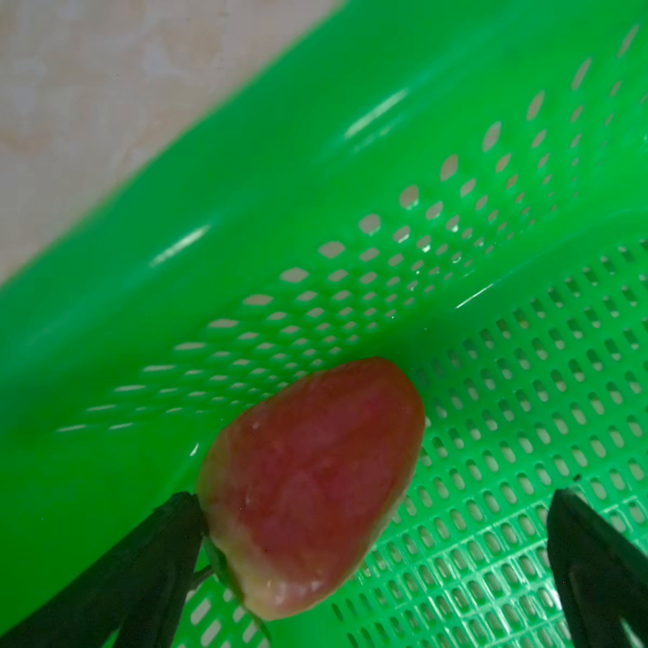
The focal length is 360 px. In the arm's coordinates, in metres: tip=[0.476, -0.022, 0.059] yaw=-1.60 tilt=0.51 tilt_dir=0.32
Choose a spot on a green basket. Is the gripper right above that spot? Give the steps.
Green basket: at (559, 203)
Going straight down, the gripper lands at: (369, 504)
Offset right in the image ~ 0.054 m
Offset up in the image ~ 0.080 m
Image right, in the arm's axes = (cos(yaw), sin(yaw)) = (cos(-1.60), sin(-1.60)) = (-0.029, -1.000)
Image up, in the arm's axes = (-sin(yaw), cos(yaw)) = (1.000, -0.029)
Move = offset right * image right + offset up * image up = 0.054 * (-0.029, -1.000) + 0.080 * (1.000, -0.029) = (0.078, -0.056) m
Goal = tip + move = (0.476, -0.022) + (0.078, -0.056) = (0.554, -0.078) m
Length of the move = sqrt(0.078**2 + (-0.056)**2) = 0.096 m
Lined up (within 0.02 m)? 0.096 >= 0.02, so no
